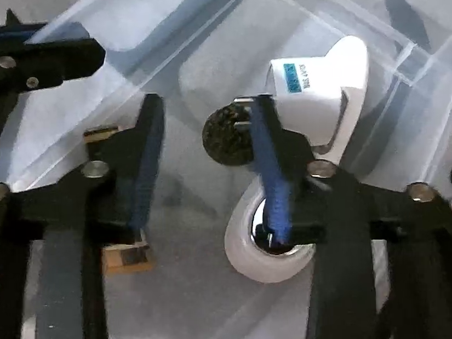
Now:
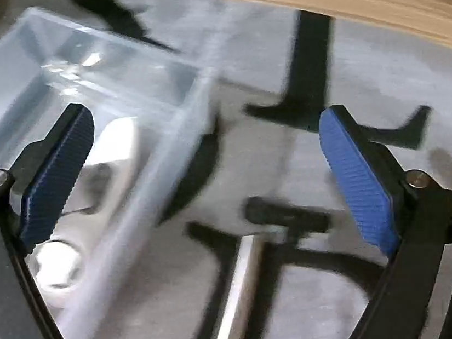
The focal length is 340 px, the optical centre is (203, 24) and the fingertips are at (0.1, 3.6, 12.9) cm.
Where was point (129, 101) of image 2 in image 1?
[344, 18]
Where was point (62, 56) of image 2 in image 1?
out of view
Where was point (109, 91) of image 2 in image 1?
[324, 2]
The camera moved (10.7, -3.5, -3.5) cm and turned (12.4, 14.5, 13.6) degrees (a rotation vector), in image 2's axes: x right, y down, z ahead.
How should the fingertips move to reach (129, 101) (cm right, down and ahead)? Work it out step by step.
Match in image 1: (344, 18)
Lens distortion: too large to triangulate
Estimated depth: about 27.0 cm
Right of the camera: about -6.2 cm
Down from the camera: about 6.4 cm
Offset = (right, down, depth) - fingertips = (-6.2, 6.4, 27.0) - (0.1, 3.6, 12.9) = (-6.3, 2.8, 14.1) cm
Between the fingers? no
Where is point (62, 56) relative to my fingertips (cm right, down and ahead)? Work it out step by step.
Match in image 1: out of view, so can't triangulate
Estimated depth: about 27.4 cm
Right of the camera: about -12.2 cm
Down from the camera: about 2.7 cm
Offset = (right, down, depth) - fingertips = (-12.2, 2.7, 27.4) - (0.1, 3.6, 12.9) = (-12.3, -0.9, 14.5) cm
Between the fingers? no
